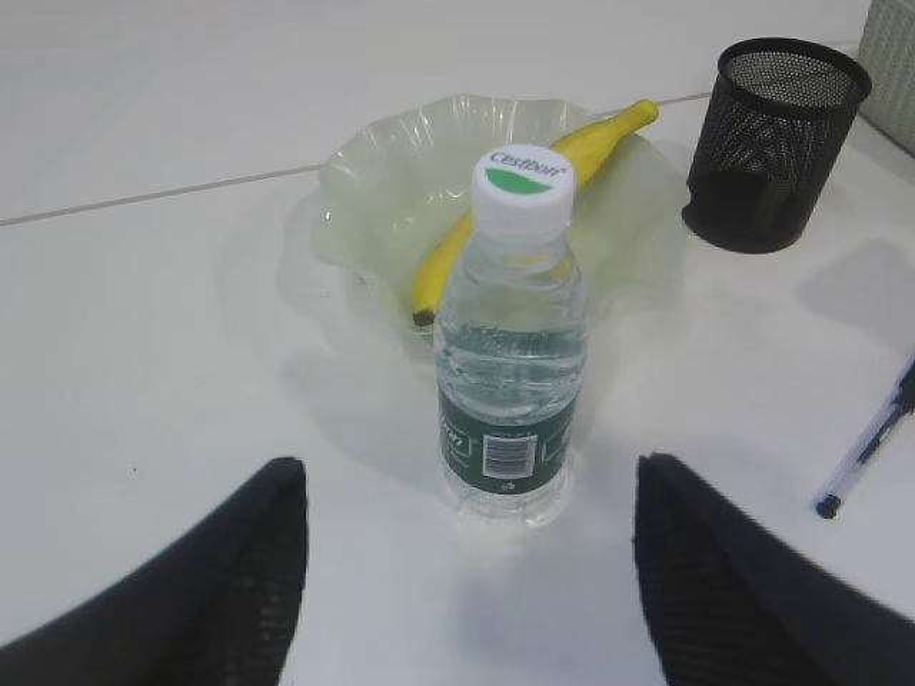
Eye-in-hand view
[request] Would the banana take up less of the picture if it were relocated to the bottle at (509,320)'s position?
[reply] No
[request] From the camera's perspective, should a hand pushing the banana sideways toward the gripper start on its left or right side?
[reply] Right
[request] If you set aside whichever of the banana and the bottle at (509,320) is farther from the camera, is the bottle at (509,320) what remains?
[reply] Yes
